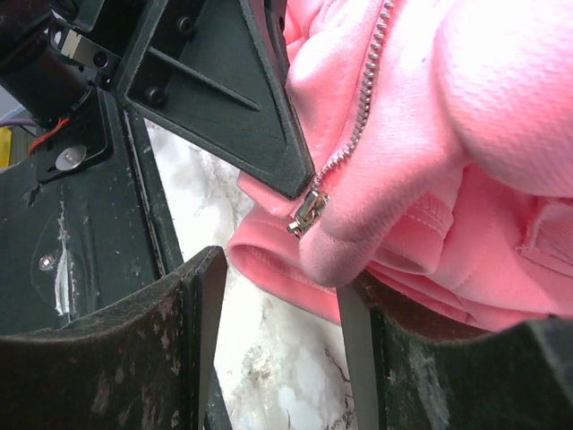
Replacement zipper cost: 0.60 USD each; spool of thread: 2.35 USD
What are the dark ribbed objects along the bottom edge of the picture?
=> They are the black fingers of the gripper that the camera is mounted on.
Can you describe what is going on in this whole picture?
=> A pink garment with a metal zipper lies bunched up on a white and grey marbled surface. A black robotic gripper part reaches in from the upper left and touches the fabric near the zipper. Two dark ribbed fingers are visible along the bottom edge.
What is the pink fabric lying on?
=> The pink fabric is lying on a white and grey marbled surface.
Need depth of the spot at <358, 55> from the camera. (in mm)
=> Close to 105 millimetres.
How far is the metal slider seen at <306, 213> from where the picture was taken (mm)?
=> The depth is 128 millimetres.
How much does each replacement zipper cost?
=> Each replacement zipper costs 0.60 USD.
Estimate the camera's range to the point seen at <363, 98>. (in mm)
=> 107 millimetres, roughly.
